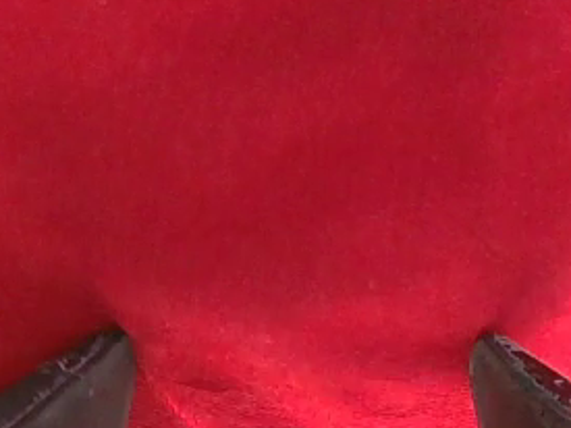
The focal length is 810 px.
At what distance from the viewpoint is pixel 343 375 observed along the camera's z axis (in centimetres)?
14.7

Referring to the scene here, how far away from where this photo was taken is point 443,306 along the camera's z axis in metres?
0.141

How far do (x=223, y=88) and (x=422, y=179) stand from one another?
35 mm

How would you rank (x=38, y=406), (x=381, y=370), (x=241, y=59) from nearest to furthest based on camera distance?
(x=38, y=406) < (x=241, y=59) < (x=381, y=370)

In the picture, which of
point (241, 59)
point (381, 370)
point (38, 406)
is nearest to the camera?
point (38, 406)

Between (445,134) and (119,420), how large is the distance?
75 mm

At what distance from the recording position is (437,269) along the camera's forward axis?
0.138 m

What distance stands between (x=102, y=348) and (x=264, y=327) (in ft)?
0.090

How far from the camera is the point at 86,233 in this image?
13.3cm

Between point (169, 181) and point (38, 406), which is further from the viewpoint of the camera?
point (169, 181)

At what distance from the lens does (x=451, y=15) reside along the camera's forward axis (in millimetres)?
124

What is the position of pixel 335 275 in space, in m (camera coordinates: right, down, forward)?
(0.008, 0.010, 0.136)

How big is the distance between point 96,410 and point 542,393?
6.8cm

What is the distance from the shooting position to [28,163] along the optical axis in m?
0.128

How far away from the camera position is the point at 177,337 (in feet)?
0.466

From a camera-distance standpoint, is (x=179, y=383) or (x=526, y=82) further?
(x=179, y=383)

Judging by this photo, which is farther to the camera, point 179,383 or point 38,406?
point 179,383

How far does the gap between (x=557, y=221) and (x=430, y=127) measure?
28 mm

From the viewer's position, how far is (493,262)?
13.8 cm

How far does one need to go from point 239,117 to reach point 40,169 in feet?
0.106

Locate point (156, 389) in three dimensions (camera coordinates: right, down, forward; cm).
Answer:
(-2.4, 3.2, 14.8)

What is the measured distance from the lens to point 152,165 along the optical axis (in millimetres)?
129

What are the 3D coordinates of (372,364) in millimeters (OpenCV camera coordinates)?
(16, 27, 146)
